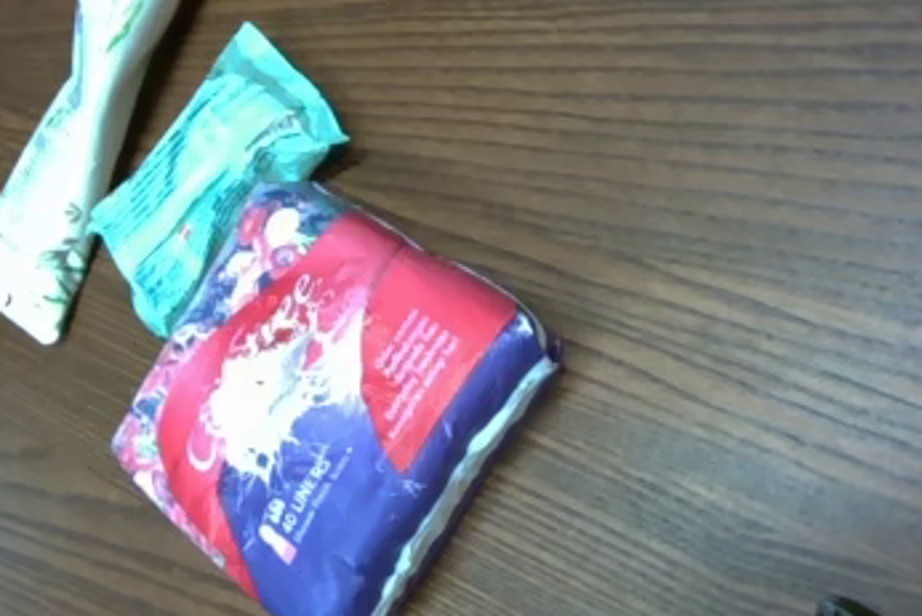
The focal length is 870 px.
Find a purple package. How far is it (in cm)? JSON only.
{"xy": [353, 369], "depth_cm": 28.4}
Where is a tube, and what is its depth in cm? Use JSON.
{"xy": [27, 262], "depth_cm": 42.7}
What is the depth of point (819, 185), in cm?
27.8
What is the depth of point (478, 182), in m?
0.34
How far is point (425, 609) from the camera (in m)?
0.32
